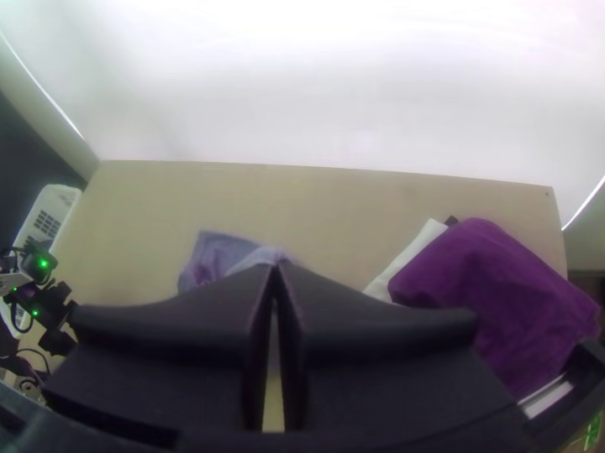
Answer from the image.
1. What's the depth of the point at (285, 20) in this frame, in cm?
about 39.9 cm
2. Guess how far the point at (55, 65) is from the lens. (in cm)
about 57.0 cm
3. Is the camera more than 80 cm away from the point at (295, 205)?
no
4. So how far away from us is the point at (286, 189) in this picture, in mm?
about 544 mm
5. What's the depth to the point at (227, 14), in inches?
about 15.8 in
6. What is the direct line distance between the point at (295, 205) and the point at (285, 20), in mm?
about 335 mm
